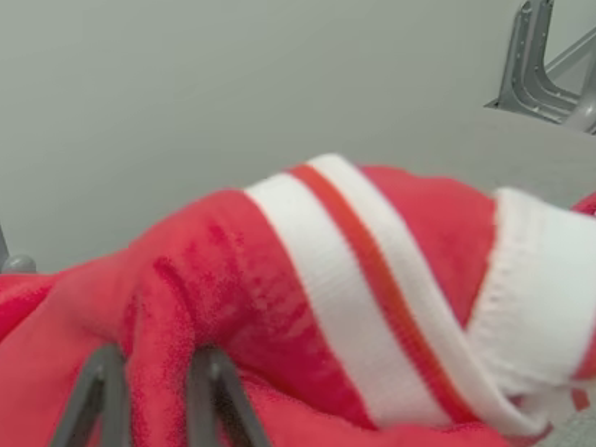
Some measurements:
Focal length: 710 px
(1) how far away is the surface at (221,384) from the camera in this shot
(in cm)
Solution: 9.2 cm
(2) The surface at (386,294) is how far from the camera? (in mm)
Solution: 101 mm
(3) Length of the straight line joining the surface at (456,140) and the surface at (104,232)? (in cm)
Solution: 38.8 cm
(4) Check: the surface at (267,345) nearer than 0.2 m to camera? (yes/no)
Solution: yes
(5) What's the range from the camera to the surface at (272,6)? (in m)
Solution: 0.836 m
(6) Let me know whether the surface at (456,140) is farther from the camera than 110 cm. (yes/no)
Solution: no
